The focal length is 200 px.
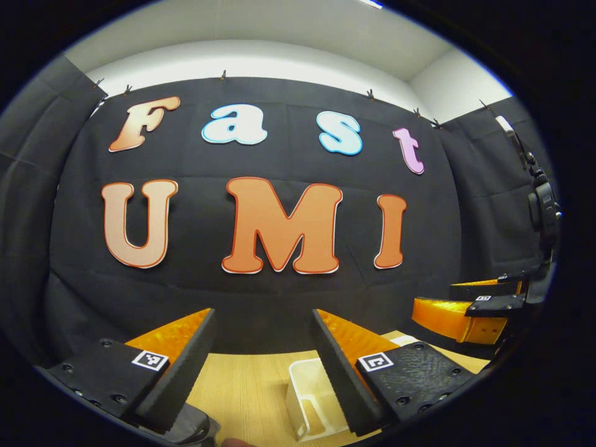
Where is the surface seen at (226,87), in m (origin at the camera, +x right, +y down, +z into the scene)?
(-0.260, -0.652, 0.602)

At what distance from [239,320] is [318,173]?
0.607 m

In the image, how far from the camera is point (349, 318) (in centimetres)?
64.7

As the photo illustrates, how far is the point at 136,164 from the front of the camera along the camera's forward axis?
49.9 centimetres

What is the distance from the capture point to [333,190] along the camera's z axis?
0.652 metres

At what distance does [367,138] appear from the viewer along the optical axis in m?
0.726

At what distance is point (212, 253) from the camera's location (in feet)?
1.752

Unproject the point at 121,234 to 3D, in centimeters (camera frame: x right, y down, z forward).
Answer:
(-57.5, 3.8, 46.5)

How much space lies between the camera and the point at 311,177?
2.111ft

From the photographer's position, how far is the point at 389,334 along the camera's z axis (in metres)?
0.694

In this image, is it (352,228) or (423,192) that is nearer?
(352,228)

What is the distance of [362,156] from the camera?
703mm

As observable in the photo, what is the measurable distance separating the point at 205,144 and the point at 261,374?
0.885 metres

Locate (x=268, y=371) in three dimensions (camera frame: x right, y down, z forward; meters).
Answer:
(-0.066, 0.551, 0.475)

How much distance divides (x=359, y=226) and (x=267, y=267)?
34.6 cm

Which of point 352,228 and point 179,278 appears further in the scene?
point 352,228

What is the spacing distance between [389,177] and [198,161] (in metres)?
0.712

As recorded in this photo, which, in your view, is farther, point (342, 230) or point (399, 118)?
point (399, 118)

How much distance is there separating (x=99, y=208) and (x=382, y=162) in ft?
3.669

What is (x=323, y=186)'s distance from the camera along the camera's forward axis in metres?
0.643

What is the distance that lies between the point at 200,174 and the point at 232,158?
11.8 centimetres
